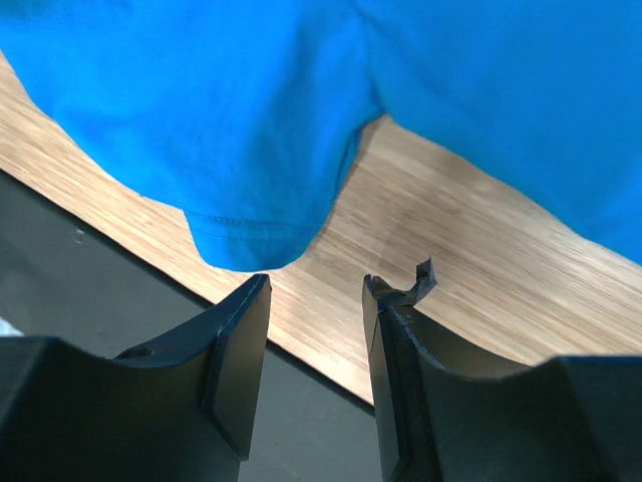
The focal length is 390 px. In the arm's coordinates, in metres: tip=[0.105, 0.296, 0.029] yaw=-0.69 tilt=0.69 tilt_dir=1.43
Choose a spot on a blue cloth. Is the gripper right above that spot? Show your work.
Blue cloth: pixel (228, 109)
Spot straight below the gripper: (330, 274)
Offset right in the picture ≈ -0.032 m
Offset up in the picture ≈ 0.064 m
Picture right, in the arm's axes = (cos(yaw), sin(yaw)) = (cos(-0.69), sin(-0.69)) = (0.771, -0.637)
Picture up, in the arm's axes = (-sin(yaw), cos(yaw)) = (0.637, 0.771)
Move = offset right × picture right + offset up × picture up = -0.032 × (0.771, -0.637) + 0.064 × (0.637, 0.771) = (0.016, 0.070) m
Target = tip + move = (0.105, 0.296) + (0.016, 0.070) = (0.121, 0.366) m
Length of the move = √(0.016² + 0.070²) = 0.072 m
Lined up (within 0.02 m)? 0.072 ≥ 0.02, so no
